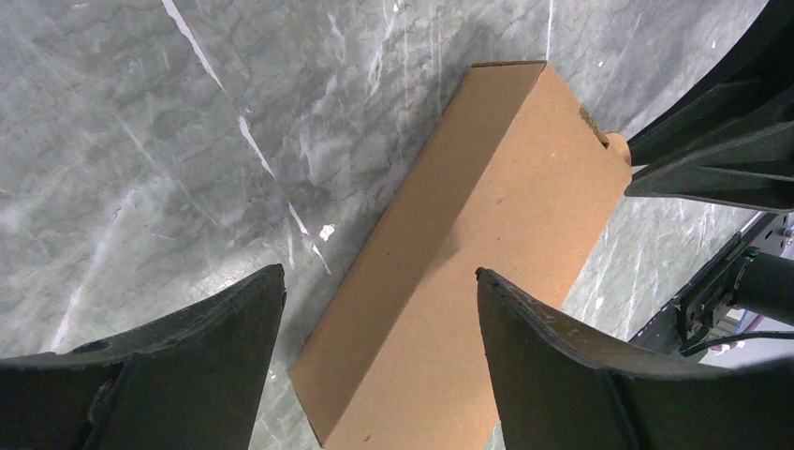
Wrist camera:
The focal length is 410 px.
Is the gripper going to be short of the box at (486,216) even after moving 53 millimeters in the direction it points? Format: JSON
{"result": false}

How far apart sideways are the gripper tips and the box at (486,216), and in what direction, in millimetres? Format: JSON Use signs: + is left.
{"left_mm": -43}

